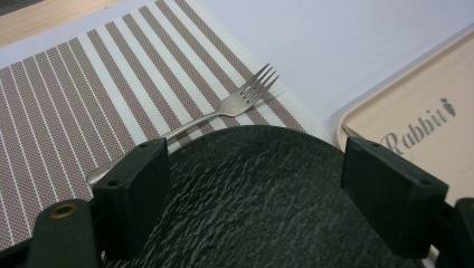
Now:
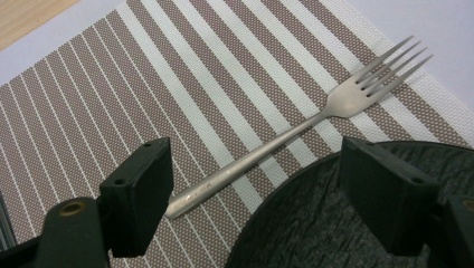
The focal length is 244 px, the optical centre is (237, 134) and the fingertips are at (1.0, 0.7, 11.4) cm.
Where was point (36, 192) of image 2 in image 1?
out of view
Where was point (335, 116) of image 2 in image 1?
[225, 115]
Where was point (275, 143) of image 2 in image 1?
[180, 131]
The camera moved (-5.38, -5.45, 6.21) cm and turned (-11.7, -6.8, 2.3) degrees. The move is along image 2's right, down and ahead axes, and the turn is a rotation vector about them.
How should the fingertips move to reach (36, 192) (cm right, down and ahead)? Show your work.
In image 1: out of view, so can't triangulate
Estimated depth: about 18.5 cm
Right of the camera: about -15.4 cm
Down from the camera: about 4.5 cm
From the fingertips = (right, down, depth) - fingertips = (-15.4, 4.5, 18.5) - (1.0, 0.7, 11.4) = (-16.4, 3.8, 7.1) cm
Between the fingers? no
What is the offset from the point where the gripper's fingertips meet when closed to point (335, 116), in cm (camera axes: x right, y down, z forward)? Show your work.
In image 1: (225, 115)
Lens distortion: small
Corrected for the turn = (225, 115) rotated by (11.7, 6.8, -2.3) degrees = (252, 63)
Shift in x = 252 - 335 = -83 px
Pixels from centre = 252 - 237 = 15 px
Depth = (focal length * move right - pixels from centre * move ahead) / shift = (244 * (-5.38) - 15 * 6.21) / (-83) = (-1312.72 - 93.15) / (-83) = -1405.87 / (-83) = 16.9 cm
Right of the camera = (x - centre x) * depth / focal length = (335 - 237) * 16.9 / 244 = 6.8 cm
Down from the camera = (y - centre y) * depth / focal length = (116 - 134) * 16.9 / 244 = -1.2 cm
From the fingertips = (right, down, depth) - fingertips = (6.8, -1.2, 16.9) - (1.0, 0.7, 11.4) = (5.8, -1.9, 5.5) cm
Between the fingers? no
